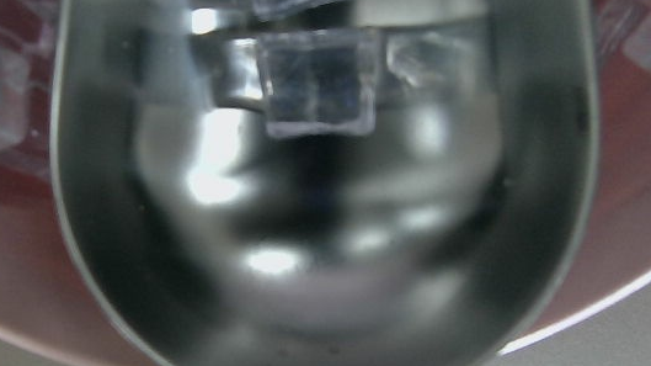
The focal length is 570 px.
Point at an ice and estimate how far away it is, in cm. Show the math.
Position in the image: (320, 74)
Edge pixels: (262, 85), (375, 81)
Size in the image = sqrt((375 - 262)**2 + (85 - 81)**2) = 113 px
Actual size ~ 2.4 cm
Depth = focal length * actual size / size in the image = 570 * 2.4 / 113 = 12.1 cm
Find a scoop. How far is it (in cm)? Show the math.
Position in the image: (316, 261)
Edge pixels: (59, 213), (586, 213)
Size in the image = 586 - 59 = 527 px
Actual size ~ 9.8 cm
Depth = focal length * actual size / size in the image = 570 * 9.8 / 527 = 10.6 cm
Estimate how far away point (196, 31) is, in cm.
12.2
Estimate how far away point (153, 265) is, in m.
0.113
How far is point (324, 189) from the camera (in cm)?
12.0
